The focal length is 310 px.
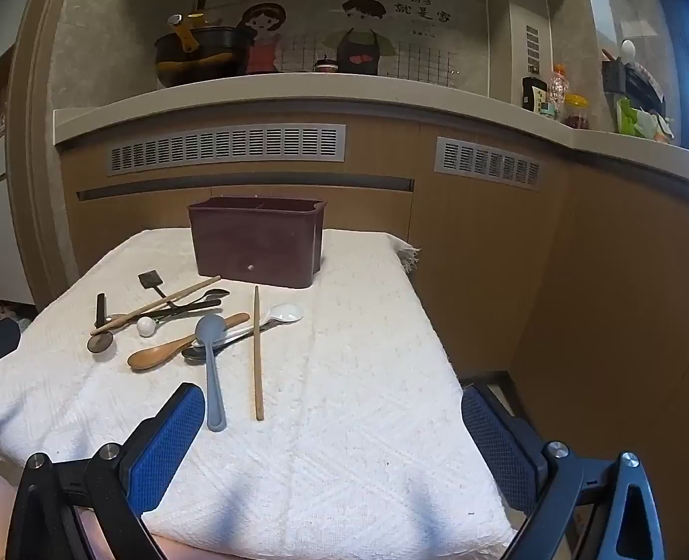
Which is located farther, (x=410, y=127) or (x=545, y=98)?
(x=545, y=98)

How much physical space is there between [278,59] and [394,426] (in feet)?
4.075

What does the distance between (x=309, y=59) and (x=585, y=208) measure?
104.7 cm

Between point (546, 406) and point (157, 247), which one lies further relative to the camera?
point (546, 406)

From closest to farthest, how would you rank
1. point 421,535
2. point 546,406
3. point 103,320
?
point 421,535
point 103,320
point 546,406

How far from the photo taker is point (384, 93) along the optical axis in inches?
20.41

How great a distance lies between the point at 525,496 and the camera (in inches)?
2.19

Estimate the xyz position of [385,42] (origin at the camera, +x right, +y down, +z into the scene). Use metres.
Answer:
(0.166, -0.924, 0.916)

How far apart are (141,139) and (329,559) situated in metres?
0.801

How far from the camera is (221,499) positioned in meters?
0.144

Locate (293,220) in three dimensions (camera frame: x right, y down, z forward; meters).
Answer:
(-0.062, -0.072, 0.363)

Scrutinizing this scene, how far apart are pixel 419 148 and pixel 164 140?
564 mm

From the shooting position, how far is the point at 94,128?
492 mm

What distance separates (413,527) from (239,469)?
0.391 feet

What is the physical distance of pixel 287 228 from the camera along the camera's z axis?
1.207ft

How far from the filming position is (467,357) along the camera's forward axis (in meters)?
0.836

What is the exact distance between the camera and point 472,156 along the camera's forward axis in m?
0.596

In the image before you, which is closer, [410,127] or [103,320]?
[103,320]

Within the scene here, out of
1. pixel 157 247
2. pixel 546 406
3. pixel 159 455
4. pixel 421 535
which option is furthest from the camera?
pixel 546 406

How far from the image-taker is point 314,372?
0.263 m

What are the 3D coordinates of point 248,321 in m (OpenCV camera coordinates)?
(-0.108, 0.046, 0.330)

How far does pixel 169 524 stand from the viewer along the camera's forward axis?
0.385ft

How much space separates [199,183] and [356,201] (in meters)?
0.356
